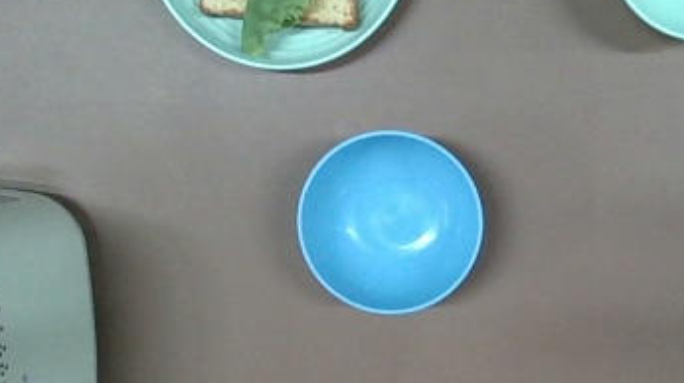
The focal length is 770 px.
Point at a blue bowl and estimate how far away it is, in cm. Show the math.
Location: (392, 204)
Edge pixels: (297, 222), (483, 222)
Apparent span = 483 - 297 = 186 px
Actual span ≈ 13.7 cm
Depth = focal length * actual span / apparent span = 770 * 13.7 / 186 = 56.7 cm
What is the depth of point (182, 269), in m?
0.628
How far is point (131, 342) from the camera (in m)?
0.644
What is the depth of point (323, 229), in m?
0.579
